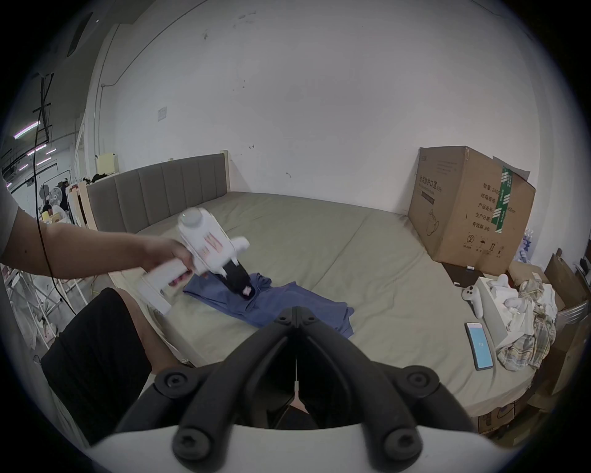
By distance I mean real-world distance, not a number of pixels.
**Question:** Next, the distance between pixel <172, 141> and pixel <300, 127>.
**Answer:** Around 1573mm.

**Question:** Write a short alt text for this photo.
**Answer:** A person holds a white handheld device over a piece of blue clothing on a bed, seen from behind a black gripper.

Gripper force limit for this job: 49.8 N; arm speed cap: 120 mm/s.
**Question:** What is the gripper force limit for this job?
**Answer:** The gripper force limit is 49.8 N.

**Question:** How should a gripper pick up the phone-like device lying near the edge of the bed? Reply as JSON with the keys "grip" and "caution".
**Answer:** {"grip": "hold it gently by its two long edges", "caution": "avoid pressing on the screen or pushing it off the edge"}

**Question:** Estimate depth: the white wall at <320, 96>.
**Answer:** Approximately 965mm.

**Question:** Can you tell if the grey padded headboard at <160, 186> is closer to the camera than pixel <313, 197>?
**Answer:** Yes

**Question:** What is the Euclidean distance between the grey padded headboard at <160, 186> and the white wall at <320, 96>?
**Answer:** Around 1227mm.

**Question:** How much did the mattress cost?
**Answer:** The photo doesn't show what the mattress cost, so I can't tell.

